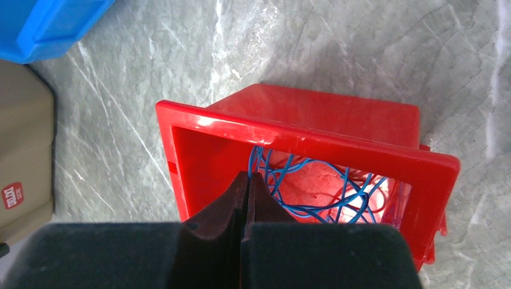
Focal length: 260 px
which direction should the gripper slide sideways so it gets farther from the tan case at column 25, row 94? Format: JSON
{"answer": "right"}
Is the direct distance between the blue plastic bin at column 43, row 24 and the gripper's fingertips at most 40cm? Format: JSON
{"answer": true}
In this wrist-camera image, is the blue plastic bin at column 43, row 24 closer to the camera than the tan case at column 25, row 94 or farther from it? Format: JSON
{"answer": "closer"}
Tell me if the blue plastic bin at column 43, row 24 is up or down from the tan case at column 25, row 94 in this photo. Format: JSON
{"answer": "up"}
